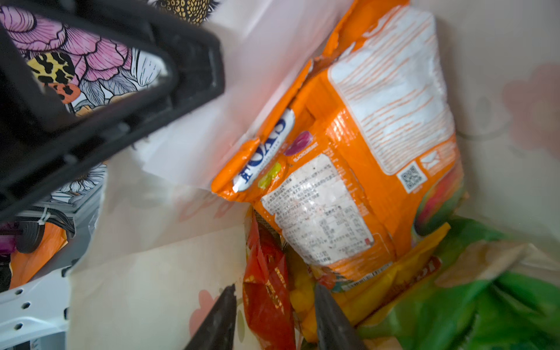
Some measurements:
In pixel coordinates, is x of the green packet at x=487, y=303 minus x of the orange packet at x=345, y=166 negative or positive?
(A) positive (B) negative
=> A
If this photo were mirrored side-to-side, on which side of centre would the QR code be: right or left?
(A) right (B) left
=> B
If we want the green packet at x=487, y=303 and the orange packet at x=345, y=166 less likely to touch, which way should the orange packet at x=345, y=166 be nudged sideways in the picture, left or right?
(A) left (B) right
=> A
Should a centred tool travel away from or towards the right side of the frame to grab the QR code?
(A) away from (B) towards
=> B
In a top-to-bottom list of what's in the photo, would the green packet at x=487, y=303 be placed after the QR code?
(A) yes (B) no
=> A
